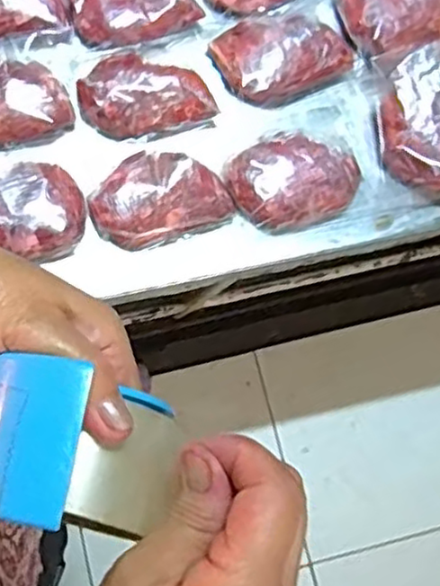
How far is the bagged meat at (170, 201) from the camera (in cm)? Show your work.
Endpoints: (88, 202), (233, 202)
True size ≈ 14.3 cm
Size in pixels = 233 - 88 = 145 px
Focal length ≈ 670 px
Depth = focal length · true size / size in pixels = 670 · 14.3 / 145 = 66.1 cm
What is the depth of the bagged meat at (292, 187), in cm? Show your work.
Endpoints: (223, 177), (361, 177)
True size ≈ 13.8 cm
Size in pixels = 361 - 223 = 138 px
Depth = focal length · true size / size in pixels = 670 · 13.8 / 138 = 67.0 cm
